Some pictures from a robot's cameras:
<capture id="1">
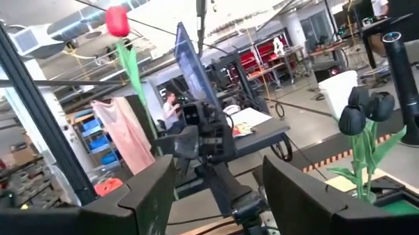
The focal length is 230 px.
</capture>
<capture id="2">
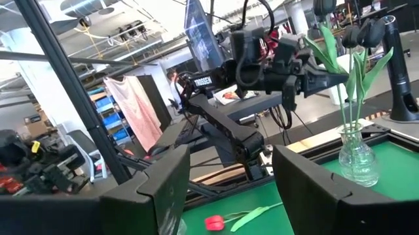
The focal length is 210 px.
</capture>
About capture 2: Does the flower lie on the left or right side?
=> Right.
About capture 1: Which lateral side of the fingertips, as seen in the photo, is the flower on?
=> Right.
